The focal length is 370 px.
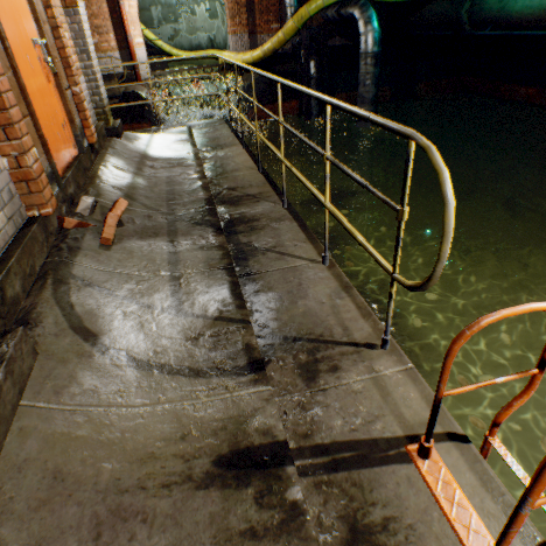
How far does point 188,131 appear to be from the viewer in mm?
7100

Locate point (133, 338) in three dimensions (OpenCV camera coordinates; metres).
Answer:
(-0.87, 0.40, 2.29)

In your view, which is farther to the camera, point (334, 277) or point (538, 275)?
point (538, 275)

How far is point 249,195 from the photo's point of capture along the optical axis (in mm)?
4531

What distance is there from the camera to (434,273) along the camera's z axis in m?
1.68

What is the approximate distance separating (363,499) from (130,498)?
3.23 feet

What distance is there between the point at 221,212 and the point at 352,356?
2.44 metres

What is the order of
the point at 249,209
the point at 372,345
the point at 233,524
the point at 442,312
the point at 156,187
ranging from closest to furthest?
1. the point at 233,524
2. the point at 372,345
3. the point at 249,209
4. the point at 156,187
5. the point at 442,312

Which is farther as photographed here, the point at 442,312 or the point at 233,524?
the point at 442,312

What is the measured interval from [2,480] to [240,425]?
99 cm

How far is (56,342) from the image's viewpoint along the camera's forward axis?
205cm

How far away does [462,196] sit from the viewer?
14785 millimetres

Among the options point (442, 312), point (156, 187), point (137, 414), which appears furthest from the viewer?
point (442, 312)

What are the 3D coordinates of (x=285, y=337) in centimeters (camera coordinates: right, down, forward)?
(7, 42, 251)

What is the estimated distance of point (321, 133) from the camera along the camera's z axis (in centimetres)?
1326

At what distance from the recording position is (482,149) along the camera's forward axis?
14137mm

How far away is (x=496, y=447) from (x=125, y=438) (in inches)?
68.3

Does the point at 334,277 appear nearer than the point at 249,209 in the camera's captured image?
Yes

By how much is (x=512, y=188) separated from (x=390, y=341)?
44.6 feet

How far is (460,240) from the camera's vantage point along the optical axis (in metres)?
12.9

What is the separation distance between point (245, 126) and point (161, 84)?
4214mm

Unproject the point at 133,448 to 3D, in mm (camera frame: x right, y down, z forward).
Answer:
(-646, 802, 1718)

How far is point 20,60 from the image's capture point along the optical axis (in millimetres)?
2901
